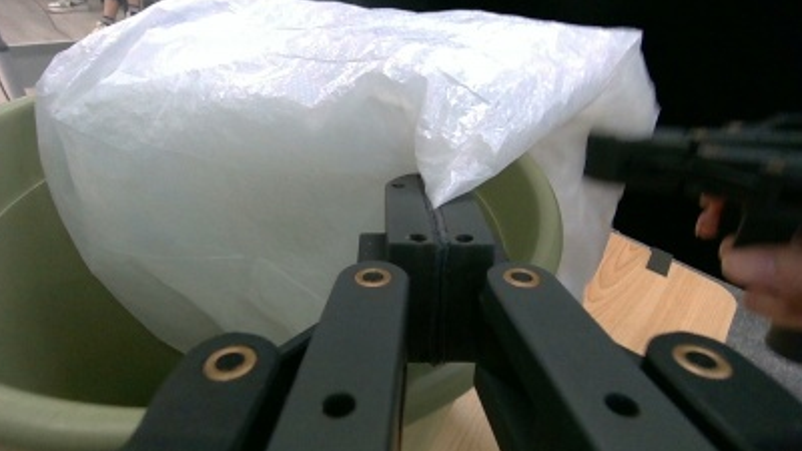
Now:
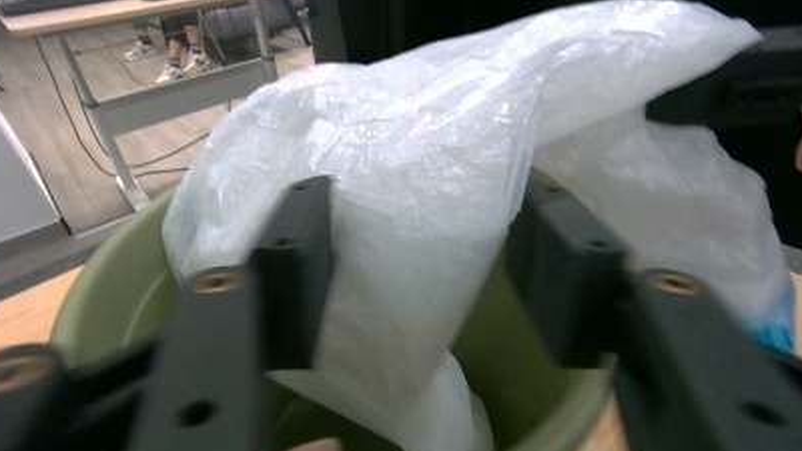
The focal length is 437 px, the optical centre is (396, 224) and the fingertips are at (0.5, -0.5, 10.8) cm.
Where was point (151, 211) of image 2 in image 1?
[14, 109]
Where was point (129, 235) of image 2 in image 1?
out of view
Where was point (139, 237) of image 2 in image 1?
out of view
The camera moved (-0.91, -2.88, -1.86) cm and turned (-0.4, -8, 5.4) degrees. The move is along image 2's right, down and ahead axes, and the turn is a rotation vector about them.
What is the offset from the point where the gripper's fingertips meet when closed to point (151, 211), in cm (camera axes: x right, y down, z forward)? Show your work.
In image 1: (14, 109)
Lens distortion: small
Corrected for the turn = (14, 109) rotated by (0.4, 8, -5.4) degrees = (102, 148)
Shift in y = 148 - 211 = -63 px
Pixels from centre = 148 - 224 = -76 px
Depth = (focal length · move down - pixels from centre · move ahead) / shift = (437 · (-2.88) - (-76) · (-1.86)) / (-63) = (-1258.56 - 141.36) / (-63) = -1399.92 / (-63) = 22.2 cm
Right of the camera ≈ -12.6 cm
Down from the camera ≈ -0.7 cm
Offset = (right, down, depth) - fingertips = (-12.6, -0.7, 22.2) - (0.5, -0.5, 10.8) = (-13.1, -0.2, 11.4) cm
Between the fingers? no
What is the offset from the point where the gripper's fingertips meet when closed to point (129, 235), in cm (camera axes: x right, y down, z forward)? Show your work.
In image 1: out of view, so can't triangulate
Depth by eye ≈ 20.2 cm
Right of the camera ≈ -12.5 cm
Down from the camera ≈ 0.5 cm
Offset = (right, down, depth) - fingertips = (-12.5, 0.5, 20.2) - (0.5, -0.5, 10.8) = (-13.0, 1.0, 9.4) cm
Between the fingers? no
